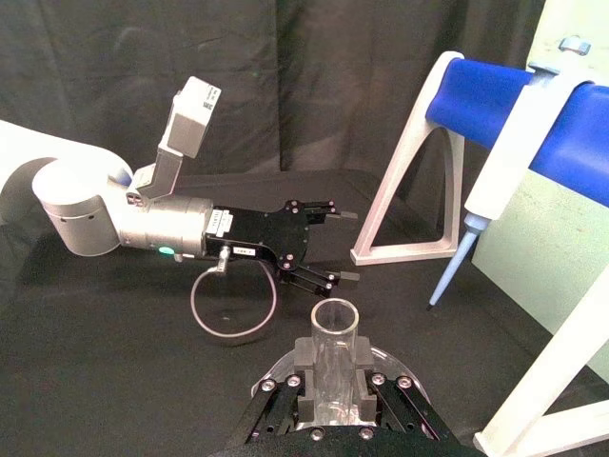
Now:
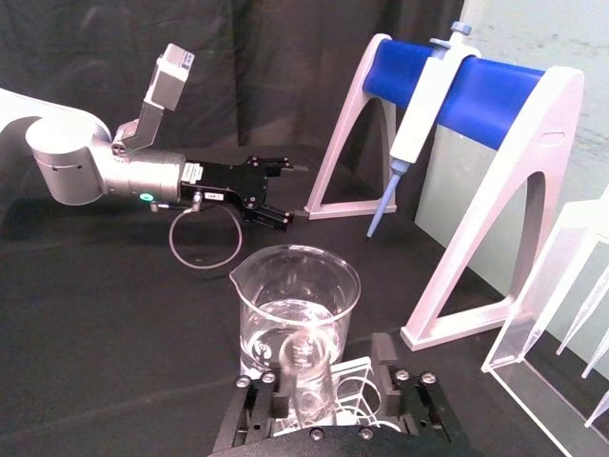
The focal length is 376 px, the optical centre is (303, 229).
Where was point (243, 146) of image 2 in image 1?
[285, 171]
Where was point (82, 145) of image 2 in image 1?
[94, 193]
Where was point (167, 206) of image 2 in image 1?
[193, 256]
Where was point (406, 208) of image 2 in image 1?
hidden
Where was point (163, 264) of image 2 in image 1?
[186, 322]
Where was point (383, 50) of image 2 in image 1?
[454, 72]
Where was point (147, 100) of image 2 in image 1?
[162, 146]
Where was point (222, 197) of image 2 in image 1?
[253, 252]
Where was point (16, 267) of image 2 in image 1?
[28, 319]
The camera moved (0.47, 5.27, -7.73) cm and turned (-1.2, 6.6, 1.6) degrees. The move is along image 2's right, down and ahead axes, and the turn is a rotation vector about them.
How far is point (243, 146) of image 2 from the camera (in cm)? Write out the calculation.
Same point in image 1: (285, 171)
Lens distortion: small
Without the rotation = (285, 171) rotated by (1.2, -6.6, -1.6) degrees = (239, 163)
Shift in y = 163 - 146 = 17 px
Pixels from centre = 163 - 229 = -66 px
Depth = (focal length * move down - pixels from centre * move ahead) / shift = (376 * 5.27 - (-66) * (-7.73)) / 17 = (1981.52 - 510.18) / 17 = 1471.34 / 17 = 86.5 cm
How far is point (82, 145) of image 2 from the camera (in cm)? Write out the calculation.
Same point in image 1: (94, 193)
Lens distortion: small
Without the rotation = (94, 193) rotated by (1.2, -6.6, -1.6) degrees = (31, 189)
Shift in x = 31 - 82 = -51 px
Pixels from centre = 31 - 303 = -272 px
Depth = (focal length * move right - pixels from centre * move ahead) / shift = (376 * 0.47 - (-272) * (-7.73)) / (-51) = (176.72 - 2102.56) / (-51) = -1925.84 / (-51) = 37.8 cm
